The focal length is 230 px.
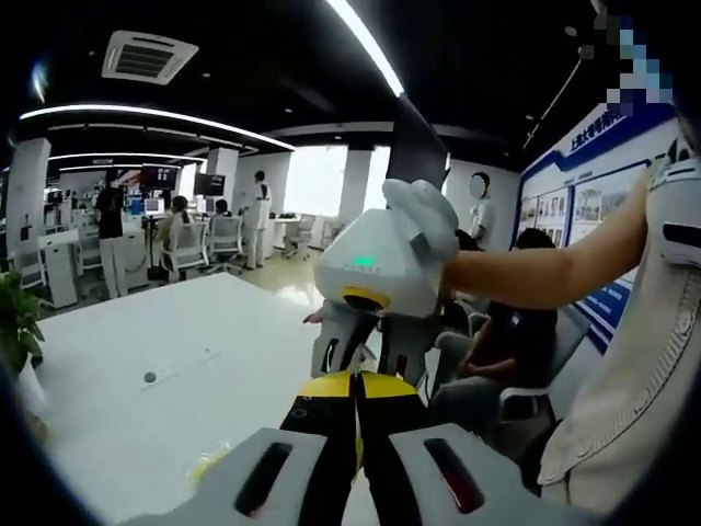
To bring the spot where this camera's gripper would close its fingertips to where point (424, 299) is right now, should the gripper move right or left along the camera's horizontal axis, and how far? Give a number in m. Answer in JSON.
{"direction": "right", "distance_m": 0.041}

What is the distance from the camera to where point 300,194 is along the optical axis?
558.2 cm

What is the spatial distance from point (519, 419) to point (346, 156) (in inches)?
219.39

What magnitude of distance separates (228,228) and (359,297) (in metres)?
3.399

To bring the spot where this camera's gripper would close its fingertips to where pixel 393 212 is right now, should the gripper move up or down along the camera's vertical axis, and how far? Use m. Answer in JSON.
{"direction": "up", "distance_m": 0.079}

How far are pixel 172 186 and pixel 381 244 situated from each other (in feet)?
12.181

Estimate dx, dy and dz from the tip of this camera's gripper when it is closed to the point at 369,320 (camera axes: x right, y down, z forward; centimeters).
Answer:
(1.4, -0.7, 4.8)

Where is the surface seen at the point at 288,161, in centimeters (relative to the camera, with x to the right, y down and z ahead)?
(-173.3, -264.2, 546.2)

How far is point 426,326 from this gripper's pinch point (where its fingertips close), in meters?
0.062

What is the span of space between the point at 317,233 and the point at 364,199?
4.382 feet

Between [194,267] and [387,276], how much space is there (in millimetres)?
2874

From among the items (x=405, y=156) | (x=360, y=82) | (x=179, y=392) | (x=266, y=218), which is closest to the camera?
(x=179, y=392)

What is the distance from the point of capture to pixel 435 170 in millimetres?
1007

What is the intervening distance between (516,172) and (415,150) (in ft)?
14.449

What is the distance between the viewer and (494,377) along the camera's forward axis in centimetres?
81.4

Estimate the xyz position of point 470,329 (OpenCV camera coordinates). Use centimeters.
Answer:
(81.1, 46.5, 144.3)

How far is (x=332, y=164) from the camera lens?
5238mm

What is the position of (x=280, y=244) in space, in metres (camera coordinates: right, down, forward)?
(-1.690, -0.416, 5.090)

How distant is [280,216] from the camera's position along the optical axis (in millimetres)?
4924

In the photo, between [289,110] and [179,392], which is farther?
[289,110]

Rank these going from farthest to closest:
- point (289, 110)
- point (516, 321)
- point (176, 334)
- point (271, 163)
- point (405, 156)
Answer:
point (271, 163) → point (289, 110) → point (516, 321) → point (405, 156) → point (176, 334)

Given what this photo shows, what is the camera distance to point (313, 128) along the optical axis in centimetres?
419.0

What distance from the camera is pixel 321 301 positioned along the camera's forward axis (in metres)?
2.892

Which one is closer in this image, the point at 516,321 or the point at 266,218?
the point at 516,321

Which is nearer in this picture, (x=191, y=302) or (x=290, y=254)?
(x=191, y=302)

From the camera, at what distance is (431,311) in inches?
5.29

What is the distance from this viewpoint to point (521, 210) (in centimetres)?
335.1
